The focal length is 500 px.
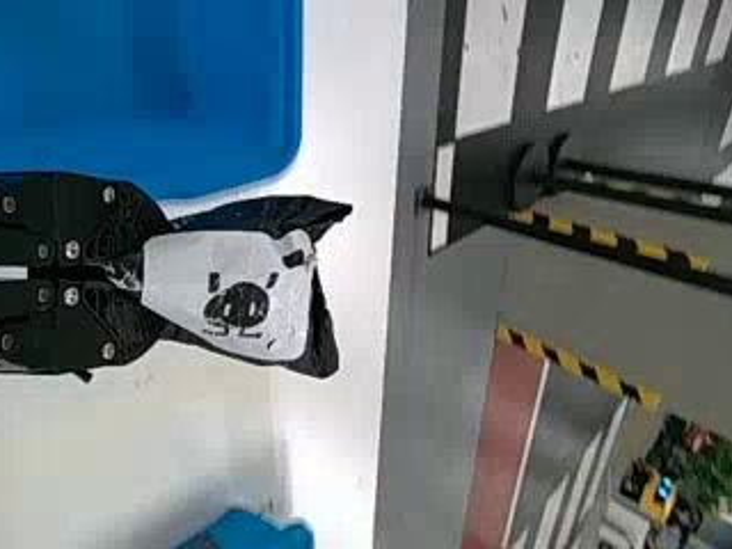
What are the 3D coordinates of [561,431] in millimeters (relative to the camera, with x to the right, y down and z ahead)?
(1747, 1412, 4592)

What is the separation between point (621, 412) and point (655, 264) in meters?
5.858

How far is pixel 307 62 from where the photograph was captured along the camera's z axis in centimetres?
35.6

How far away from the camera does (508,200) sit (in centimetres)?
238.7

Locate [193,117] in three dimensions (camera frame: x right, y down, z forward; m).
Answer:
(-0.104, -0.095, 0.291)

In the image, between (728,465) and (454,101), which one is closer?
(454,101)

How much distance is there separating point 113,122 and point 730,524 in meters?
11.593

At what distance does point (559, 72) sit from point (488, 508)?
312.5 centimetres

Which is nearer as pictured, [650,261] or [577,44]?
[650,261]

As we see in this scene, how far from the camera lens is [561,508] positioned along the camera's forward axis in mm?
5745

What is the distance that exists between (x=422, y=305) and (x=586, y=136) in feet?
4.867

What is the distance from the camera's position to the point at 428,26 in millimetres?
1571

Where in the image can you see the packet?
(241, 298)

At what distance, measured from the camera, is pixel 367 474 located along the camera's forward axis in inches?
24.78

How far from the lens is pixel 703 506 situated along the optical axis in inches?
356.62

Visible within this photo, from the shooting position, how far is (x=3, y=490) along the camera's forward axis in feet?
0.949

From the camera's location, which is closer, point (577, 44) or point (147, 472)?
point (147, 472)

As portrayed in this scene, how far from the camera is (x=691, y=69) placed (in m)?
3.858
